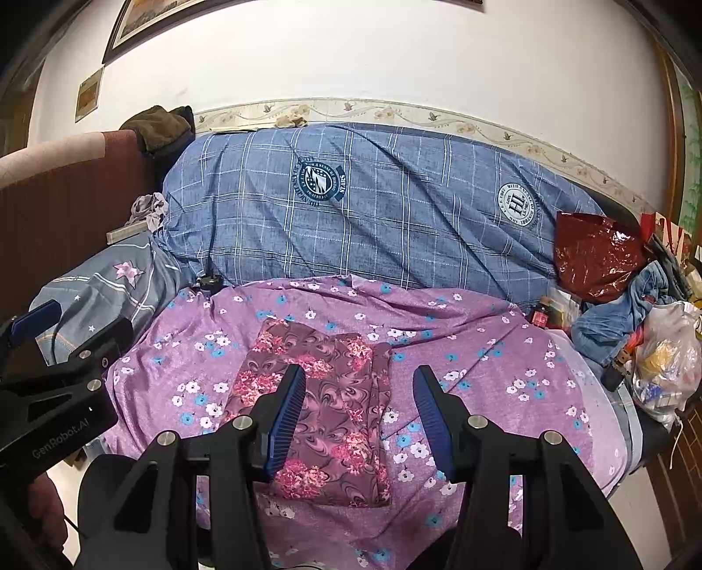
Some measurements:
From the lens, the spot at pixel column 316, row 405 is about 33.7 centimetres away.
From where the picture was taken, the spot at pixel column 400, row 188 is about 64.4 centimetres away.
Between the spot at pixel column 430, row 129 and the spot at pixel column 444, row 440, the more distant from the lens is the spot at pixel column 430, row 129.
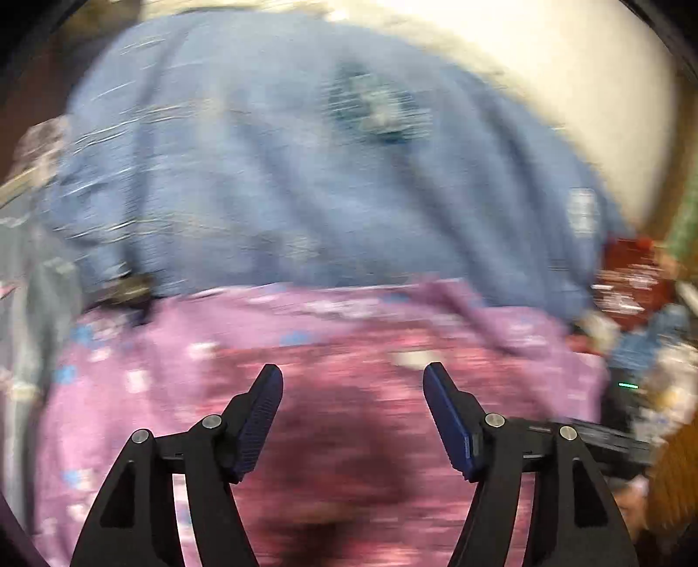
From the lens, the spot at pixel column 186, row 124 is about 19.3 centimetres away.
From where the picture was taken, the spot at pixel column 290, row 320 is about 28.4 centimetres away.
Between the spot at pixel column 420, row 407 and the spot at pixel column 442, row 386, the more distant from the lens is the spot at pixel column 420, row 407.
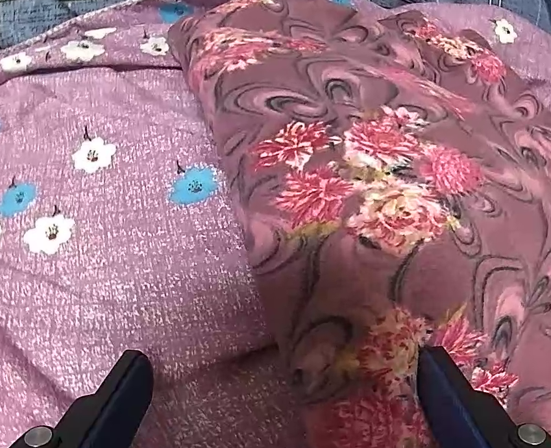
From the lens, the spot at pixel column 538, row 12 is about 37.7 centimetres away.
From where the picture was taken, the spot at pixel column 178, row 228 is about 19.2 centimetres away.
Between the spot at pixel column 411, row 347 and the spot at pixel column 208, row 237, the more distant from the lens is the spot at pixel column 208, row 237.
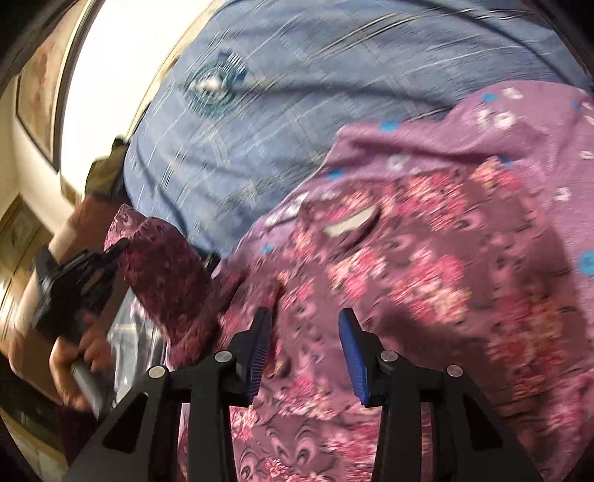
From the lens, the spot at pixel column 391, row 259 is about 18.3 centimetres away.
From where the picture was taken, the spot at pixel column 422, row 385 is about 6.1 centimetres away.
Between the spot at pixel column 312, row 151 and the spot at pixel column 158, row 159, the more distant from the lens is the spot at pixel column 158, row 159.
